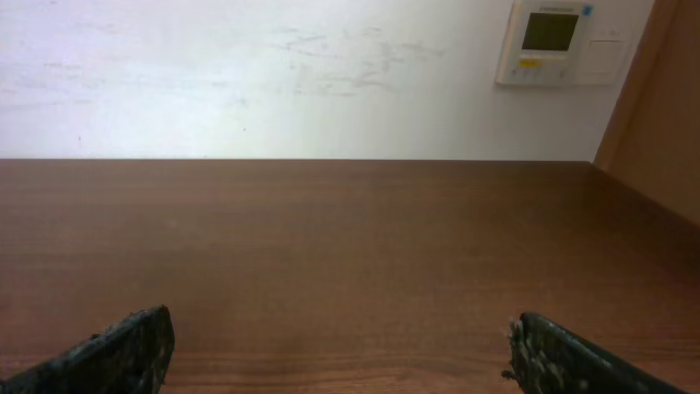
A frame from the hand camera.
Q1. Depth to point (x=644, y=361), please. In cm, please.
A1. It's roughly 29.3 cm from the lens.

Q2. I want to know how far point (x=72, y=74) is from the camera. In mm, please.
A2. It's about 524 mm away.

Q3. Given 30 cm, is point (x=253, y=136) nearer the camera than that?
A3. no

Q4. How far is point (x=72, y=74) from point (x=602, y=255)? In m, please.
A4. ~0.765 m

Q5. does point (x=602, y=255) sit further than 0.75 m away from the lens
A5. no

